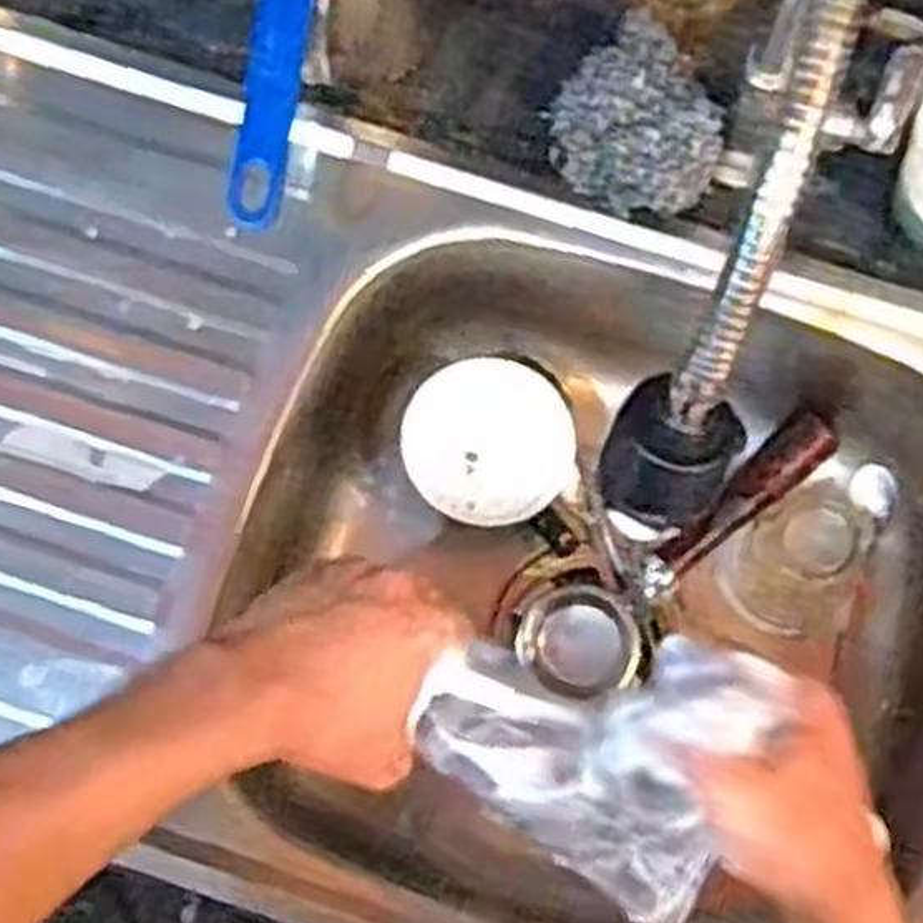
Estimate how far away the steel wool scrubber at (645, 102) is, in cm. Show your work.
Endpoints: (635, 9), (635, 216)
Physical span: about 10.5 cm
Apparent span = 216 - 9 = 207 px
Focal length: about 1280 px
Depth = focal length * physical span / apparent span = 1280 * 10.5 / 207 = 64.9 cm
